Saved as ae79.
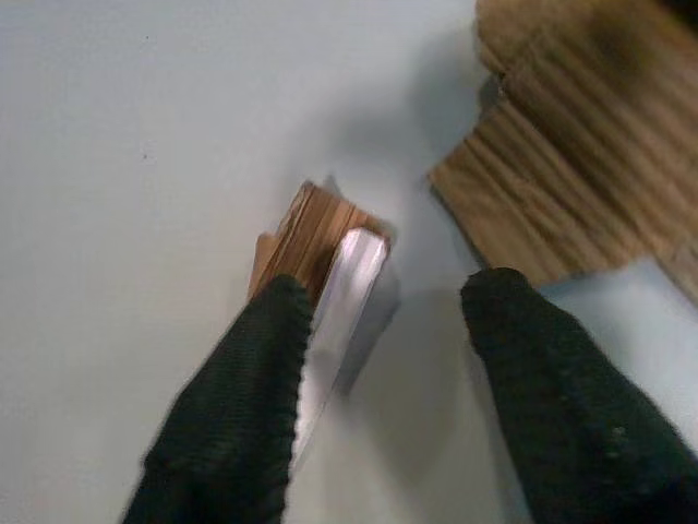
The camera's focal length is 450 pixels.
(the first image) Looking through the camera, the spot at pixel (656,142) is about 3.5 inches away.
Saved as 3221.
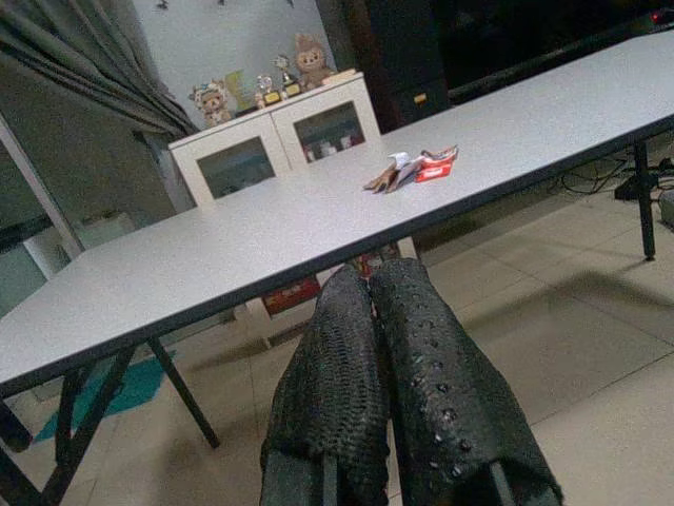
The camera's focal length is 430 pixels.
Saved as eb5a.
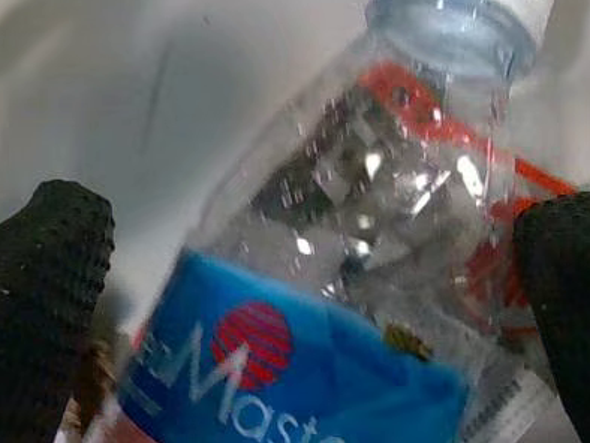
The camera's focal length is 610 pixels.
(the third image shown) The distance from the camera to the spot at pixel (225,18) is 6.2 inches.
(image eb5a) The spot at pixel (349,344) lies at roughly 3.3 inches from the camera.
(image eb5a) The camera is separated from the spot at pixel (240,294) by 3.4 inches.
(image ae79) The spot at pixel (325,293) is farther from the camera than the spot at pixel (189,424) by 2.3 inches.
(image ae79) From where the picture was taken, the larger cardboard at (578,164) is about 3.9 inches away.
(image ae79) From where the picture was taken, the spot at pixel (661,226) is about 3.6 inches away.
